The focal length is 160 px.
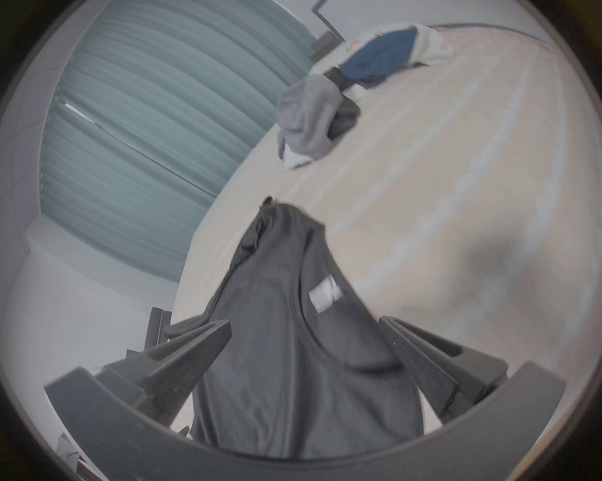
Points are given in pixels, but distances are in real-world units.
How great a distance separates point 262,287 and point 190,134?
1505 millimetres

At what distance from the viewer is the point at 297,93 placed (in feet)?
0.840

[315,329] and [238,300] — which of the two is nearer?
[315,329]

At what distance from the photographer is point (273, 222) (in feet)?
0.927

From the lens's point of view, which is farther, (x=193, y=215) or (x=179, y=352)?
(x=193, y=215)

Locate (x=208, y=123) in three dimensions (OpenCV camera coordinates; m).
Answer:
(-0.746, -0.951, 1.029)

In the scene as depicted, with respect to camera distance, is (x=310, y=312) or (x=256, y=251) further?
(x=256, y=251)

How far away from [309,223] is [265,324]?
0.148 meters

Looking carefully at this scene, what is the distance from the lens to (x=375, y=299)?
12.6 cm

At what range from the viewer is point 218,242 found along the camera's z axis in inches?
20.74

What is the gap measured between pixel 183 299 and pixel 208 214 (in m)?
0.715

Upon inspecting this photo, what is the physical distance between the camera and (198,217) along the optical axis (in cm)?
153.9

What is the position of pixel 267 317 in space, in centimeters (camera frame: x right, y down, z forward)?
(-4.4, 10.3, 20.3)

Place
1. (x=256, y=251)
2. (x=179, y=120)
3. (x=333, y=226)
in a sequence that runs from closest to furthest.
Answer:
(x=333, y=226), (x=256, y=251), (x=179, y=120)

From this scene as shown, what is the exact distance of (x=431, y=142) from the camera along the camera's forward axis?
5.37 inches

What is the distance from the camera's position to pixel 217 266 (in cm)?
43.3

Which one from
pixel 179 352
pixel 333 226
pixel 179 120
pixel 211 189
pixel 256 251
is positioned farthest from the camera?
pixel 211 189

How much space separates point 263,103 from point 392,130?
135.6cm

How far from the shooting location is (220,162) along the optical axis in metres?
1.267

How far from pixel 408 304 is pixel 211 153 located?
1.601 m

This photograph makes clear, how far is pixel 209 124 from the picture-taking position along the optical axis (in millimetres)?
1036

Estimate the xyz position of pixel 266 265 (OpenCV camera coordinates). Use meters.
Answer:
(-0.052, 0.038, 0.247)

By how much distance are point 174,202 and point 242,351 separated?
172.4cm
